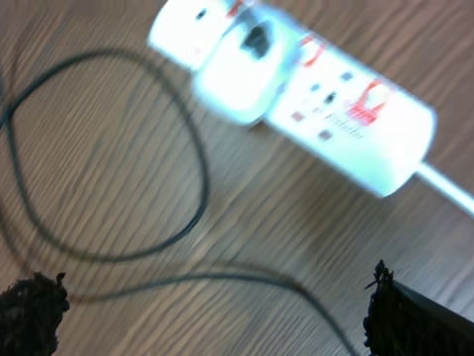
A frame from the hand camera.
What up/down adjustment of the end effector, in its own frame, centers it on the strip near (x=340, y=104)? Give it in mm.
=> up by 26
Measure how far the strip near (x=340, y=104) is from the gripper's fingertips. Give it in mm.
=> 168
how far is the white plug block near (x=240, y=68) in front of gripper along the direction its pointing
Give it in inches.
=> 5.6
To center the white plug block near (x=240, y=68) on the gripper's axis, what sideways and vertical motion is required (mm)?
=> right by 12 / up by 49
